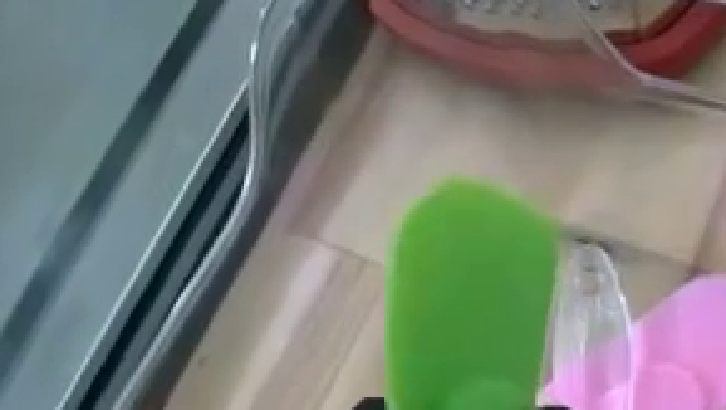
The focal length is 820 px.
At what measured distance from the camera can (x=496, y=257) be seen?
0.105m

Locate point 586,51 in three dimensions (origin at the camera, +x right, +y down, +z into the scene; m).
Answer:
(0.068, -0.045, 0.249)

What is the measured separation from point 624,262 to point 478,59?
0.082m

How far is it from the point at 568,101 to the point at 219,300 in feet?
0.457

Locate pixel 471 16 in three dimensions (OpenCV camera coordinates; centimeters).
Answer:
(3.4, -5.8, 26.0)

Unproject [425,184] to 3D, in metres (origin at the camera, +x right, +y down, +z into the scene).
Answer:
(0.022, -0.006, 0.279)

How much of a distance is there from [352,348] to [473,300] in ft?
0.536

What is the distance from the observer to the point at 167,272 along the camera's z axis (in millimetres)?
311

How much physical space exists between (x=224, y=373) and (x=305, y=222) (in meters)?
0.060

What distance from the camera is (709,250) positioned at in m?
0.227

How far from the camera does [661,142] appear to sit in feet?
0.812

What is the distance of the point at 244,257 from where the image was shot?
0.983 ft

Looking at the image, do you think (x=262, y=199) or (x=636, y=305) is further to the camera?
(x=262, y=199)

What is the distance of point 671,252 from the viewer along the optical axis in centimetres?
23.0

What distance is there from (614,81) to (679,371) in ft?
0.306

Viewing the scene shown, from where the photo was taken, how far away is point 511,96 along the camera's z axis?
27.7cm

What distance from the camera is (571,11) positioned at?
0.779ft

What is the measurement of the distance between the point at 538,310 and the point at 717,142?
0.164 meters

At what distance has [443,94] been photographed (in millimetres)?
292

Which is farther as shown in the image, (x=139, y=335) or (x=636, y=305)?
(x=139, y=335)
